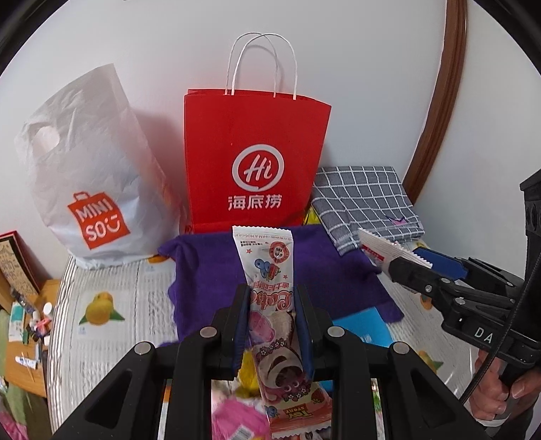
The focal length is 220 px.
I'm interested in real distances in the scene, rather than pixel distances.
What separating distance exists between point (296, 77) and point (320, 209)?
27.5 centimetres

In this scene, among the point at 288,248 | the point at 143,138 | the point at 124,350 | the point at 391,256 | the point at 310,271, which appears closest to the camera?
the point at 288,248

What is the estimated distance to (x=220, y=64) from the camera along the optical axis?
30.6 centimetres

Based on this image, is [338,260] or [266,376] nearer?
[266,376]

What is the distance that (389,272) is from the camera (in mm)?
145

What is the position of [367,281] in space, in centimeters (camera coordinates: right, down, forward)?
(17.5, 10.9, 35.2)

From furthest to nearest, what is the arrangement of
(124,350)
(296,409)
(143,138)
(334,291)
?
(334,291)
(143,138)
(124,350)
(296,409)

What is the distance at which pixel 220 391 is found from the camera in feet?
0.66

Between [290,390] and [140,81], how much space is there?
0.44 m

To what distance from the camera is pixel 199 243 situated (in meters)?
0.37

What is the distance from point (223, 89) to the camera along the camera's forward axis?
33.5cm

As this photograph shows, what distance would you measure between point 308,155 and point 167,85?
282mm

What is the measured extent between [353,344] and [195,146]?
0.974 feet

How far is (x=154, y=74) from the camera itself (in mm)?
274

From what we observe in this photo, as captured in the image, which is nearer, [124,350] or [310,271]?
[124,350]

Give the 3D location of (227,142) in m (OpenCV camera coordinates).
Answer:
(-0.062, -0.112, 0.296)

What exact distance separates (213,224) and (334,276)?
9.44 inches

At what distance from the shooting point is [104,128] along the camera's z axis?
184 millimetres

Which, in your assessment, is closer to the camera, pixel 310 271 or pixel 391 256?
pixel 391 256

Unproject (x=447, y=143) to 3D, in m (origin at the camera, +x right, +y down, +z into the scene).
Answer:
(0.568, -0.260, 0.498)

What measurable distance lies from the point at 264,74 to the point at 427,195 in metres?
0.64

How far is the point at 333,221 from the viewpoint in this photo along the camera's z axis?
1.365 ft

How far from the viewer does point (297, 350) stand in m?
0.09
